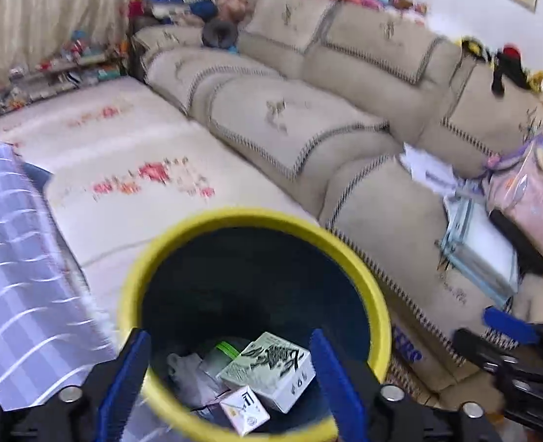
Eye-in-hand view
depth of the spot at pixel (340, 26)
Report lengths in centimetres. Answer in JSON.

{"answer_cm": 131.0}

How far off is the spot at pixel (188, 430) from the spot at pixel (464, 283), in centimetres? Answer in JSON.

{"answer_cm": 74.0}

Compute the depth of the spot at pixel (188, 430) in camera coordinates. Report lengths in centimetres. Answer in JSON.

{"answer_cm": 15.0}

